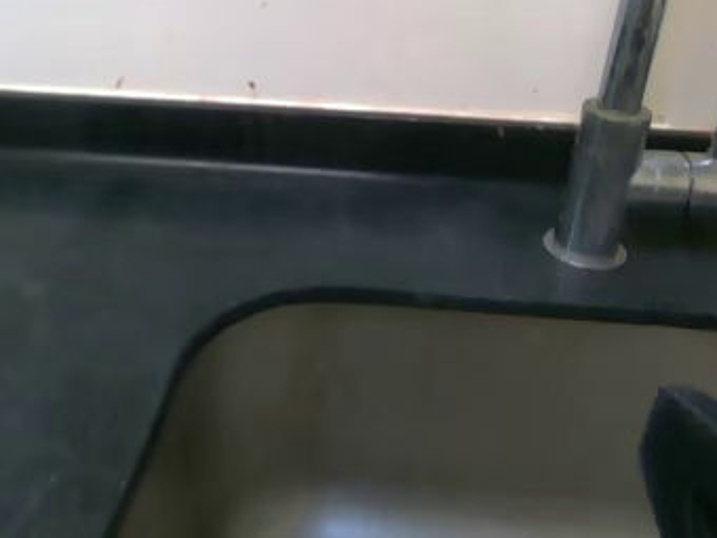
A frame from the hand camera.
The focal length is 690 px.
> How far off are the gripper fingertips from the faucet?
326mm
